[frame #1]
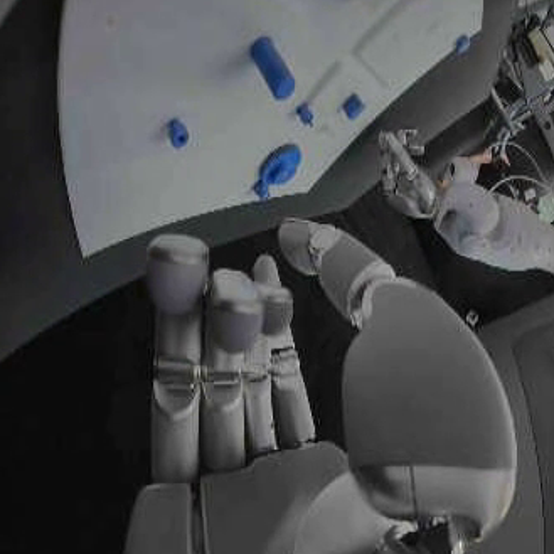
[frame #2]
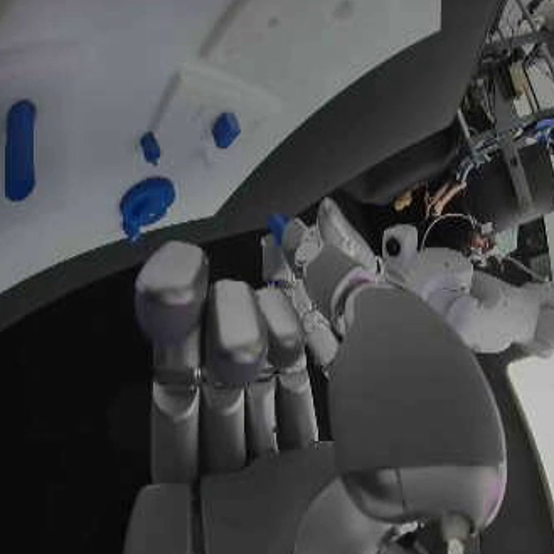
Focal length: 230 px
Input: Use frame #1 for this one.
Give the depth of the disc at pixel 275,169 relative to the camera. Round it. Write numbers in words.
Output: Twenty-eight centimetres.
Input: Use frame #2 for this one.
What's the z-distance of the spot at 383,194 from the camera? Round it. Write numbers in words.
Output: One hundred forty-six centimetres.
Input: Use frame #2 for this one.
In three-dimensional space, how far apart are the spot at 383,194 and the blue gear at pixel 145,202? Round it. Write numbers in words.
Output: One hundred fifty-eight centimetres.
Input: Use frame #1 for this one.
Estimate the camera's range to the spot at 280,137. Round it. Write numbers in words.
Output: Twenty-five centimetres.
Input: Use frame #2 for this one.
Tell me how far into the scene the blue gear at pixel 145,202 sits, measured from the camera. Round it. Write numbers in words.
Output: Twenty-one centimetres.
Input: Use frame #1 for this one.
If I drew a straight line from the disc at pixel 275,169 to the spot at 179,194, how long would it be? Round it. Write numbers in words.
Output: Twelve centimetres.
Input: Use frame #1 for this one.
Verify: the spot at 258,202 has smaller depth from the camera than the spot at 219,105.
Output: Nope.
